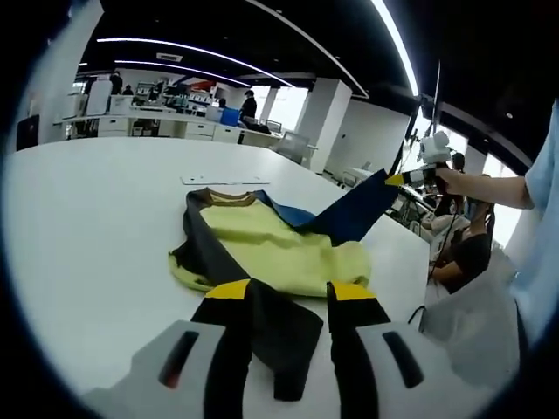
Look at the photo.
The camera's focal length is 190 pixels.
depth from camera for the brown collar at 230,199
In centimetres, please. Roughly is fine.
41
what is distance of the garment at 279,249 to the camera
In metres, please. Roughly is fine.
0.31
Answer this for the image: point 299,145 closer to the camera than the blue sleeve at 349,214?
no
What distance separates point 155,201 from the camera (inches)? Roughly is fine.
12
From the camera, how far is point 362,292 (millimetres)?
91
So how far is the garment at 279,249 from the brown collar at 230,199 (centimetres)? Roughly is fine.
18
